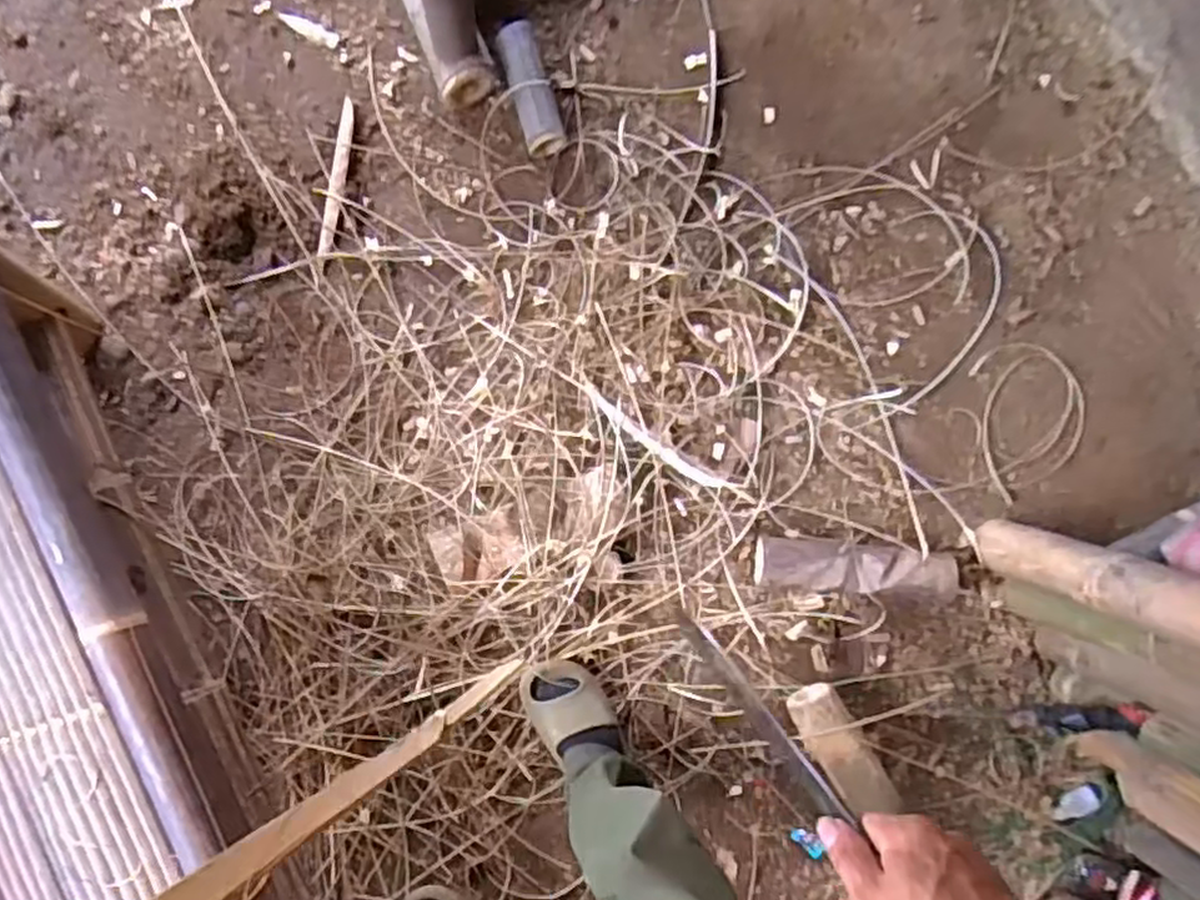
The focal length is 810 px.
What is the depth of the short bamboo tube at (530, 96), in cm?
119.8
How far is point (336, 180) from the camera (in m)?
1.230
